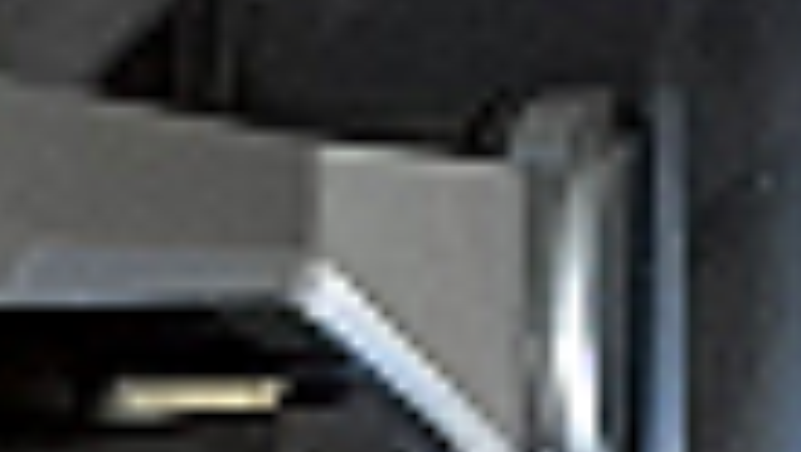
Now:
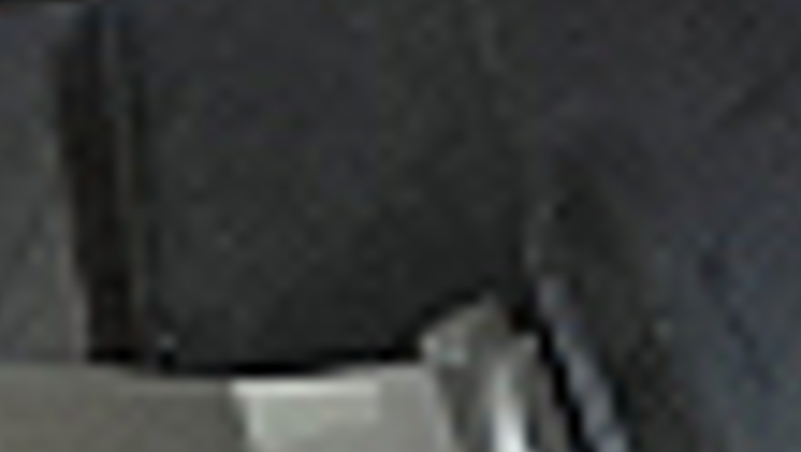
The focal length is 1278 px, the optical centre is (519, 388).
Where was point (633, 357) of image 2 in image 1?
[724, 195]
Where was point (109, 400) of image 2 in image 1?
[186, 150]
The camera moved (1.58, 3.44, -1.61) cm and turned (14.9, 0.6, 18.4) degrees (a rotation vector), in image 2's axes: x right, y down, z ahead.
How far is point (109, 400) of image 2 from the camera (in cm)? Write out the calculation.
In image 1: (186, 150)
Lens distortion: small
Without the rotation = (186, 150) rotated by (-14.9, -0.6, -18.4) degrees = (168, 599)
Parallax in y = 599 - 400 = 199 px
Pixels from centre = 599 - 388 = 211 px
Depth = (focal length * move down - pixels from centre * move ahead) / parallax = (1278 * 3.44 - 211 * (-1.61)) / 199 = (4396.32 - (-339.71)) / 199 = 4736.03 / 199 = 23.8 cm
